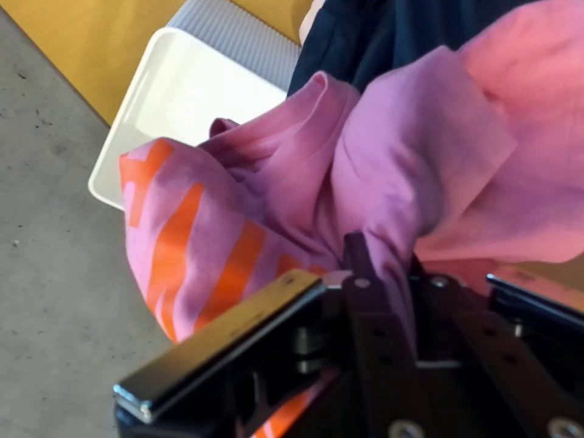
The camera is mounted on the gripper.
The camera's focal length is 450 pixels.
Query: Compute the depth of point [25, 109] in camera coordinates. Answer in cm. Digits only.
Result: 60.0
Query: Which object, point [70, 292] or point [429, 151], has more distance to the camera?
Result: point [70, 292]
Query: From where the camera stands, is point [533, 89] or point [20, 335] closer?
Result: point [533, 89]
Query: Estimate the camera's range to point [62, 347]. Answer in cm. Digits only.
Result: 55.0
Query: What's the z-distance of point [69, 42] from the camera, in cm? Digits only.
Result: 63.6
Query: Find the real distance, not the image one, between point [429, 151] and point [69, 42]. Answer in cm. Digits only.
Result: 64.0
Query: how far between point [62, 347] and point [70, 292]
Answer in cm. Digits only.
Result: 7.0
